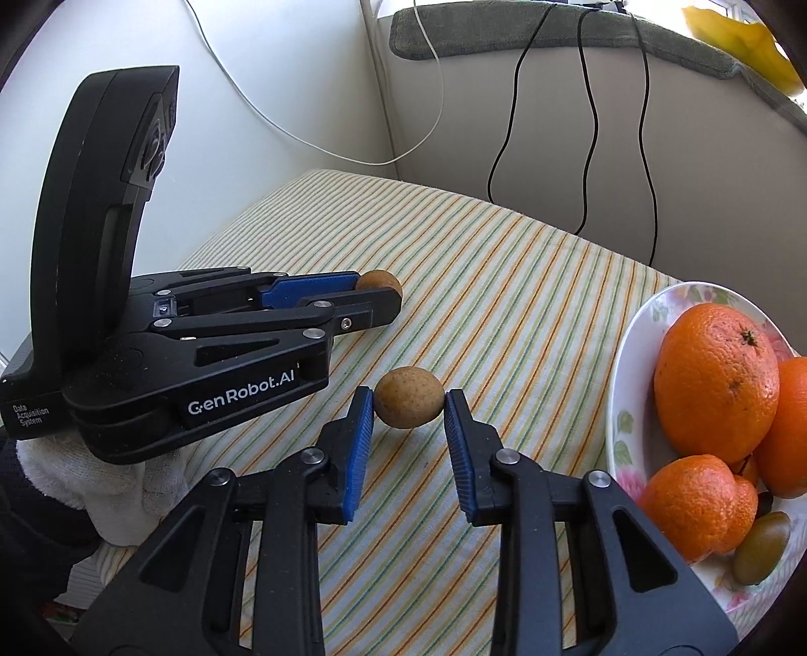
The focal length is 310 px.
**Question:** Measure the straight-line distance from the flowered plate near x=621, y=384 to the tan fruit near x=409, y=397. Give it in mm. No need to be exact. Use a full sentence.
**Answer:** The Euclidean distance from the flowered plate to the tan fruit measures 85 millimetres.

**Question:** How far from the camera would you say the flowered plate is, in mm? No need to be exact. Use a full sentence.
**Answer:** Along the camera's viewing axis, the flowered plate is 100 millimetres out.

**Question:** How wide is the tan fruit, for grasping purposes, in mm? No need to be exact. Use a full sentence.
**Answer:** The true width of the tan fruit is 27 millimetres.

